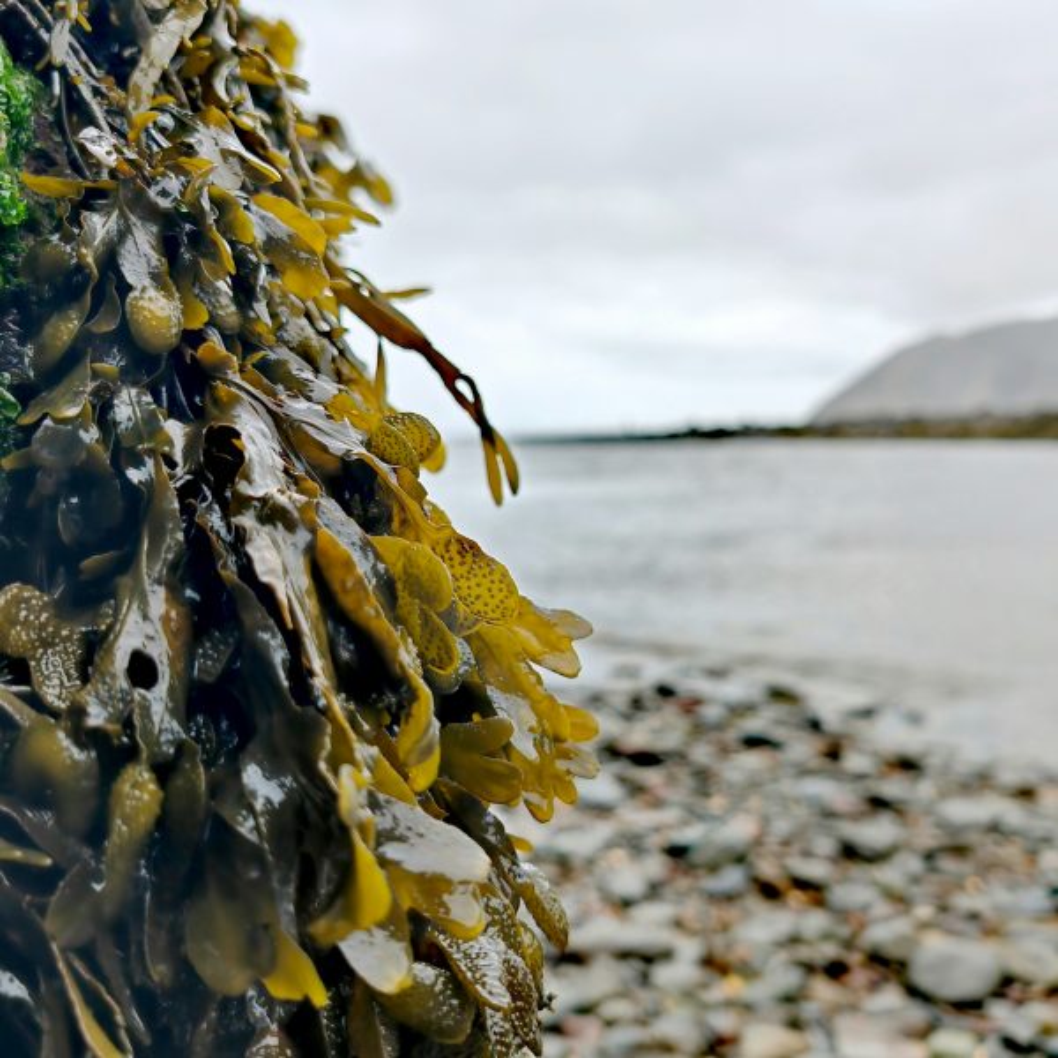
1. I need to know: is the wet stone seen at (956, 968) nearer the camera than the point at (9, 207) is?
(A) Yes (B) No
B
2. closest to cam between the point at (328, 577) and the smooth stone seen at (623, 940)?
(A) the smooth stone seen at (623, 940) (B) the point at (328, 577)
B
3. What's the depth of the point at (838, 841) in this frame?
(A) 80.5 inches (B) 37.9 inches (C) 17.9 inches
A
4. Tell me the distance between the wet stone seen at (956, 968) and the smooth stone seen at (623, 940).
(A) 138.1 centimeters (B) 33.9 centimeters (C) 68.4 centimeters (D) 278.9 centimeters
B
